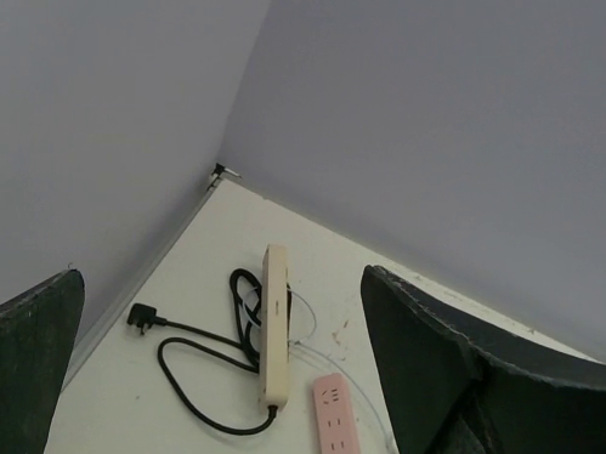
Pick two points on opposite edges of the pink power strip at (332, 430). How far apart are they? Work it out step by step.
Physical size ≈ 4.8 cm
Endpoints: (318, 433), (355, 426)
Size in the image = √((355 - 318)² + (433 - 426)²) = 38 px
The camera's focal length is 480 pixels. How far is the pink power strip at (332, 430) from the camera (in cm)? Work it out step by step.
Depth = focal length × physical size / size in the image = 480 × 4.8 / 38 = 60.6 cm
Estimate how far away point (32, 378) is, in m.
0.110
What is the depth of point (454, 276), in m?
0.924
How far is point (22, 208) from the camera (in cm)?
38.9
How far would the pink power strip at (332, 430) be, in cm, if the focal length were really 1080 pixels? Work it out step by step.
Depth = focal length × physical size / size in the image = 1080 × 4.8 / 38 = 136.4 cm
